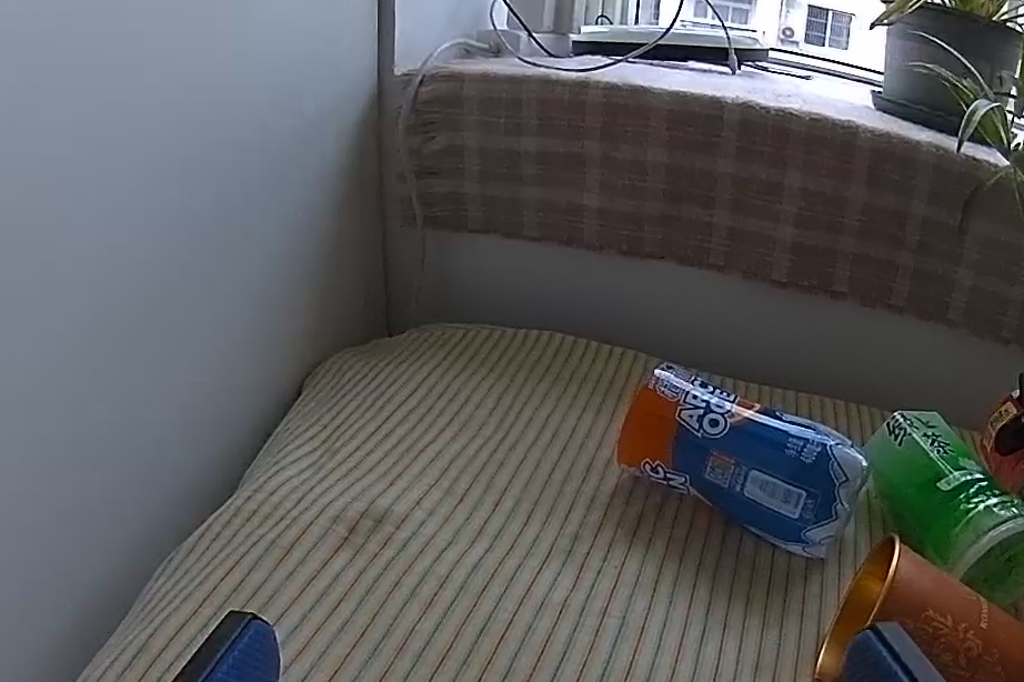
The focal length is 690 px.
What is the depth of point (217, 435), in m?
0.40
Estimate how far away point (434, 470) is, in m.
0.38
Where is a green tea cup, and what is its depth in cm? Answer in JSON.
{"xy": [954, 500], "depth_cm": 30.1}
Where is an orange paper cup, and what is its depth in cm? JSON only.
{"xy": [943, 633], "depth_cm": 22.7}
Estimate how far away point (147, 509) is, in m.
0.34
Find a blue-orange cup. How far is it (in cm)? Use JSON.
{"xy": [738, 472], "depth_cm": 32.9}
